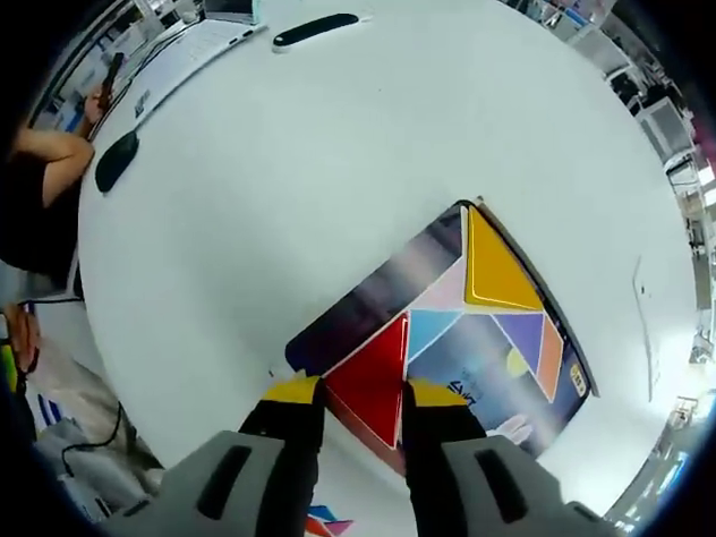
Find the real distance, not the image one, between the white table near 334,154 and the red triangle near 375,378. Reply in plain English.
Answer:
It's about 15.1 centimetres.
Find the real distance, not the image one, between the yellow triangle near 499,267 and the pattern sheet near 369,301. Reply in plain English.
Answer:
It's about 8.0 centimetres.
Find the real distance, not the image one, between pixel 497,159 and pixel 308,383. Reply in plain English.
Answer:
It's about 20.3 centimetres.
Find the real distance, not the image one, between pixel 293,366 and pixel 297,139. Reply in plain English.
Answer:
It's about 16.1 centimetres.
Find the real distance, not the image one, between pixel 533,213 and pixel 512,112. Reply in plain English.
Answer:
It's about 11.4 centimetres.
